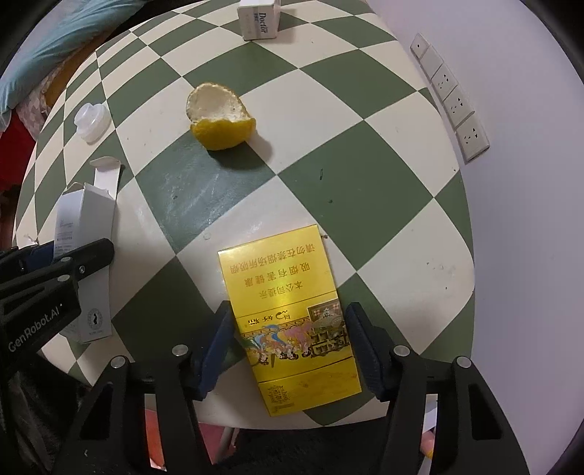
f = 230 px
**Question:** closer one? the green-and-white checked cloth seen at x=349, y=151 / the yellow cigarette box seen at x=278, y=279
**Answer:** yellow cigarette box

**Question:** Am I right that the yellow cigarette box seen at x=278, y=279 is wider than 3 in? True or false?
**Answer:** false

